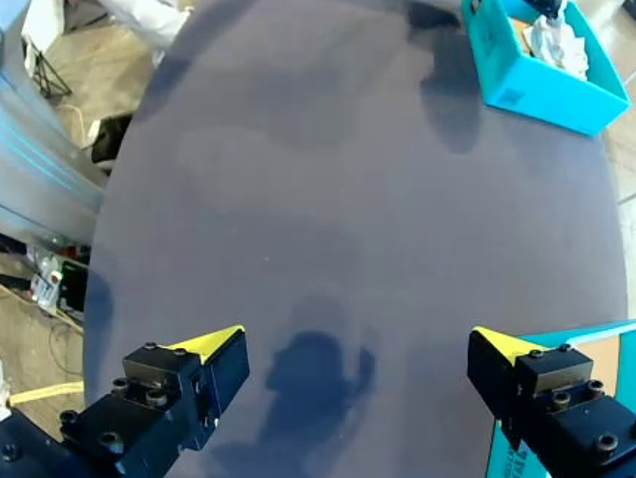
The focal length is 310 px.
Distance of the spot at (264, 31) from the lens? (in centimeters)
It's 51.6 centimeters away.

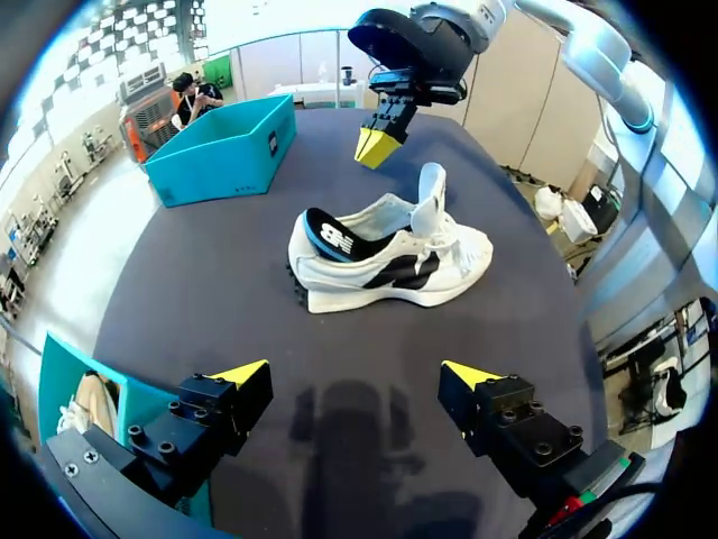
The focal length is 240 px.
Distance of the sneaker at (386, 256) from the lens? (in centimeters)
It's 23.6 centimeters away.

